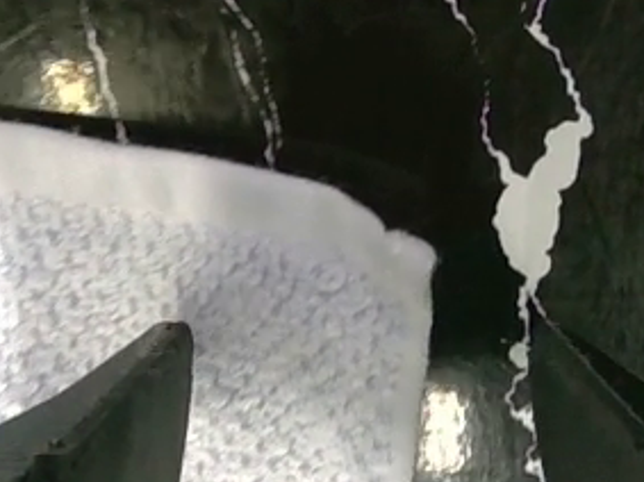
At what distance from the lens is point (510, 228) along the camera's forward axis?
0.479ft

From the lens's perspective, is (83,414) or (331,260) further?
(331,260)

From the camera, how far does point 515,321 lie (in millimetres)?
151

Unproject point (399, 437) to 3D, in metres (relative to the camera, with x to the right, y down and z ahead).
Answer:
(0.014, 0.035, 0.157)

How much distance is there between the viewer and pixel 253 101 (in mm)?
143

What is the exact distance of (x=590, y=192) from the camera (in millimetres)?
143

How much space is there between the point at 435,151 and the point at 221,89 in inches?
1.40

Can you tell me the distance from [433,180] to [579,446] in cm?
5.0

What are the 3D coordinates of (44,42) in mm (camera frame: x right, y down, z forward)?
(-44, -31, 142)

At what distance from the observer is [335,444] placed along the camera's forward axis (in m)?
0.159

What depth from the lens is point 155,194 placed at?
14.8 centimetres

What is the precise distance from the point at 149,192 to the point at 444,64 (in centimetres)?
5.2

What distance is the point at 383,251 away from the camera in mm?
148

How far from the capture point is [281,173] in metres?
0.146

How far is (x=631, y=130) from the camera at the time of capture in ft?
0.457

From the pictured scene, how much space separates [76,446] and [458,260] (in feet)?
0.246

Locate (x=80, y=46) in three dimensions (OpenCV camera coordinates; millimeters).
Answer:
(-38, -31, 142)

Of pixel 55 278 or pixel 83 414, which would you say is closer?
pixel 83 414

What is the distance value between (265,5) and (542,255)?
6.1cm
